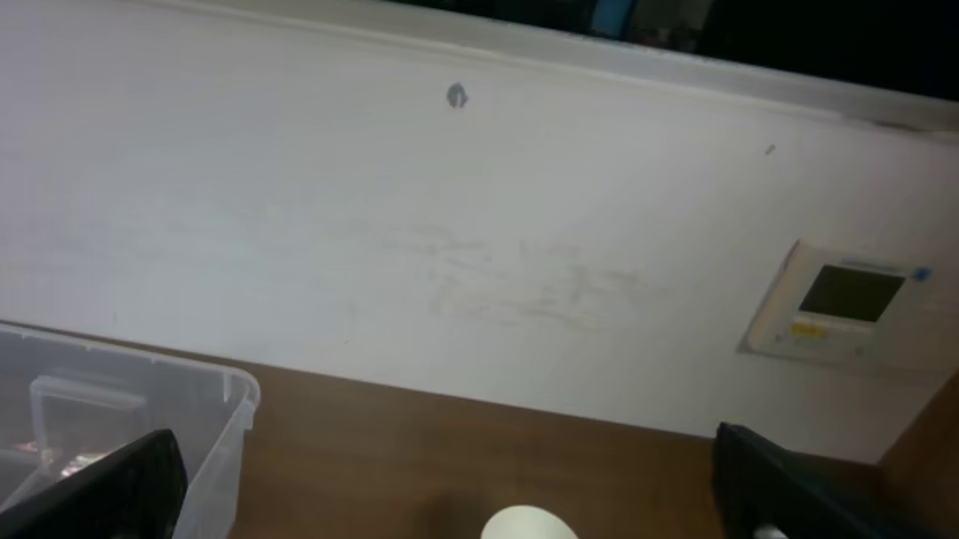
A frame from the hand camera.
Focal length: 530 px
Q1. In the picture from the camera on the wrist, what's the up/down difference between the round cream shallow bowl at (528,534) and the gripper's direction line?
A1. 27.6 cm down.

Q2. if the hand moves 32 cm straight ahead, does it still fall short of the round cream shallow bowl
True or false?
A2. False.

Q3. I need to line up with the round cream shallow bowl. How far sideways?
A3. 6.9 cm to the right.

